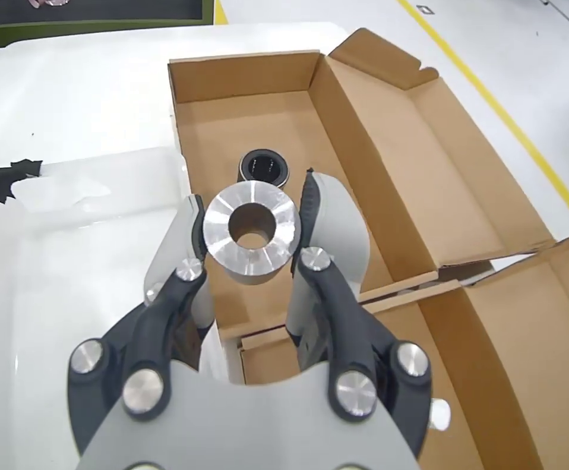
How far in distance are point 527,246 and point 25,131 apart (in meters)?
0.68

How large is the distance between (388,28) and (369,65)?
1.71m

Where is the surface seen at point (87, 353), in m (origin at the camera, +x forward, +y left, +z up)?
(0.069, 0.049, -0.030)

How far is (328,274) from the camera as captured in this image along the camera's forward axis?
0.291 ft

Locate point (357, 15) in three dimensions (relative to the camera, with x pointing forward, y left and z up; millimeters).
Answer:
(1640, -470, 1380)

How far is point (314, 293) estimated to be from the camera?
3.48 inches

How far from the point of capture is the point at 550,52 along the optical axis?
2.02m

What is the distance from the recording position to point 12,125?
0.31 meters

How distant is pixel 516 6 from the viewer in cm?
224.5

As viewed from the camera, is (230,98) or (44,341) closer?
(44,341)

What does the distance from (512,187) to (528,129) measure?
5.418ft

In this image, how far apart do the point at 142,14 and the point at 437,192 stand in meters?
0.87

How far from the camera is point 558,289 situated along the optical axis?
361 mm

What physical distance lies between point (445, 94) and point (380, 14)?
1760mm

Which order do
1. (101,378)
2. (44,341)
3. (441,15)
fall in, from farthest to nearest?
(441,15) → (44,341) → (101,378)

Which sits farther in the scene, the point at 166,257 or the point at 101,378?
the point at 166,257

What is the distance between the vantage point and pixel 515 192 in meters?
0.41

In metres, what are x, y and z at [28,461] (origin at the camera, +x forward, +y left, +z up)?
(0.219, 0.208, -0.188)

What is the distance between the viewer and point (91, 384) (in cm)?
6.5

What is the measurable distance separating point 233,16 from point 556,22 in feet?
10.03

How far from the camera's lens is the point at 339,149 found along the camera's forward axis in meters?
0.38

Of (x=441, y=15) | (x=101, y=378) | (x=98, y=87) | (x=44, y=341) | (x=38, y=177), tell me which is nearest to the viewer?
(x=101, y=378)

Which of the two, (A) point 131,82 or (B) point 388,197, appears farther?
(A) point 131,82
